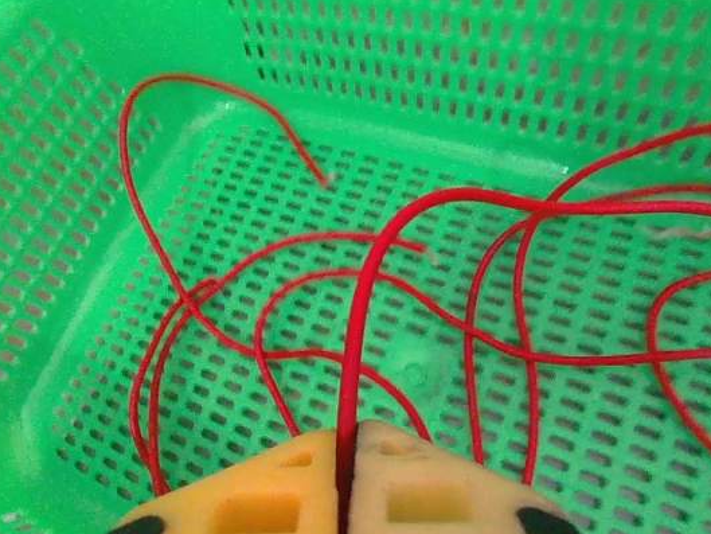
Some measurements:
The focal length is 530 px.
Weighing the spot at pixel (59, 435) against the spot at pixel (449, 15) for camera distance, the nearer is the spot at pixel (449, 15).
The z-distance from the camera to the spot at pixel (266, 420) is 7.8 inches.
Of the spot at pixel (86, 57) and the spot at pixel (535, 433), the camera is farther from the spot at pixel (86, 57).
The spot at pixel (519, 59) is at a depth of 7.3 inches.
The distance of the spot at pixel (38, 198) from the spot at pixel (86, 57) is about 2.4 inches.
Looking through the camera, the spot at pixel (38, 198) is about 8.3 inches away.
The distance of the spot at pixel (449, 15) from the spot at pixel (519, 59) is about 1.2 inches.
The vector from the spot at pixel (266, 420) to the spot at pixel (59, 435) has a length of 3.6 inches.
